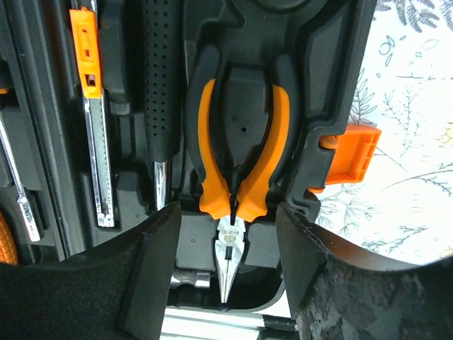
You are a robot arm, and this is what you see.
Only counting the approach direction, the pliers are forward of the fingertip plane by 26 millimetres.
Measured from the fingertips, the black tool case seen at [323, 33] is 96 millimetres away.
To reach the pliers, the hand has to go right.
